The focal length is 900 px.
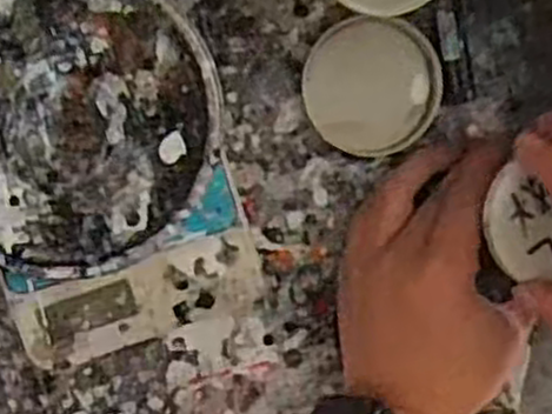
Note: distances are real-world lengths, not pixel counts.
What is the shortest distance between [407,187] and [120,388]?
0.188m

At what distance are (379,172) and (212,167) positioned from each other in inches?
4.03

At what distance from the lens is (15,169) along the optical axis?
0.437 metres

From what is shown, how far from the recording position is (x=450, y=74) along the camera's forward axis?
499 millimetres

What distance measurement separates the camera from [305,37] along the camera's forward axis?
1.617 feet

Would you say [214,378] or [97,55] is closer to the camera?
[97,55]

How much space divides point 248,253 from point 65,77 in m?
0.133

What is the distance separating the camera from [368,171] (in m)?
0.503

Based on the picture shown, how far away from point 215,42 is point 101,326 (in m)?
0.164

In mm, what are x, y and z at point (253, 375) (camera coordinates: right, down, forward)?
(-13, 94, 501)

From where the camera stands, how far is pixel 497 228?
0.446 m

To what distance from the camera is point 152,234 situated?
1.480 ft

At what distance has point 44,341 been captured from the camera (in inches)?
18.25

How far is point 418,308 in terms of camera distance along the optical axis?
44.2cm

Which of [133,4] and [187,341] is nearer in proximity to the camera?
[133,4]

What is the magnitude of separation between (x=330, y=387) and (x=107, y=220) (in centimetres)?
16.0

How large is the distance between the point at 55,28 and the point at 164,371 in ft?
0.630

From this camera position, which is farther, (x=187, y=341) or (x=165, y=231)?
(x=187, y=341)

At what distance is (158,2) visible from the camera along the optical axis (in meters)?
0.442

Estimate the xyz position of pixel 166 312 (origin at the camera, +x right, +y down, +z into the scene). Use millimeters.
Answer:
(-58, 56, 475)

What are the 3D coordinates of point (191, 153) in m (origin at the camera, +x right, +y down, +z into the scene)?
(-0.043, -0.027, 0.453)
